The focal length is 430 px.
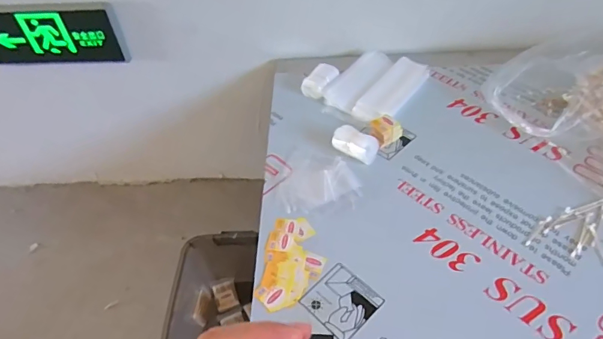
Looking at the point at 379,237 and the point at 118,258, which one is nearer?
the point at 379,237

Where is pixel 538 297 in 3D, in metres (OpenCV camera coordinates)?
(0.341, 0.184, 0.619)

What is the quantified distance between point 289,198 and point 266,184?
2.33 inches

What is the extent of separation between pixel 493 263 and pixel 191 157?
0.95 metres

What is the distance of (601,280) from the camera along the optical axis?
0.64 meters

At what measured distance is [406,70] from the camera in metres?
0.95

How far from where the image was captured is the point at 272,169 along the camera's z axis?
807 millimetres

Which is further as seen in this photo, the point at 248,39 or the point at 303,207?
the point at 248,39

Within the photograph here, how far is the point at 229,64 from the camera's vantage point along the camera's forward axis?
1.12 m

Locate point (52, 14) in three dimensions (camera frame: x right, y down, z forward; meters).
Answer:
(-0.548, -0.342, 0.945)

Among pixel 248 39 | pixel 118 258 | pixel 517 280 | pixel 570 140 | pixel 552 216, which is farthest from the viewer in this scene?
pixel 118 258

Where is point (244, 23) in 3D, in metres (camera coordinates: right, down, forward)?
(-0.135, -0.347, 1.022)

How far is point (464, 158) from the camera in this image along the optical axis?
2.626ft

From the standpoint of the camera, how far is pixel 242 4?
0.98 metres

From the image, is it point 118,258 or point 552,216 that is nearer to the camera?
point 552,216

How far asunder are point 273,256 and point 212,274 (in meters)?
0.56

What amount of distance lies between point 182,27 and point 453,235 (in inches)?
30.79

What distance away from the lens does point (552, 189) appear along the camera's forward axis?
739 mm

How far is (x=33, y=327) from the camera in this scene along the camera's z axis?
3.524 feet

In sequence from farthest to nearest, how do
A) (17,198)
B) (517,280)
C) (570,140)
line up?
(17,198), (570,140), (517,280)

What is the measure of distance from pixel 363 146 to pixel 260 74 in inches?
17.49

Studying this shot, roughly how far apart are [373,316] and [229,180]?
85.6cm

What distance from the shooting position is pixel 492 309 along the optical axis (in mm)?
611
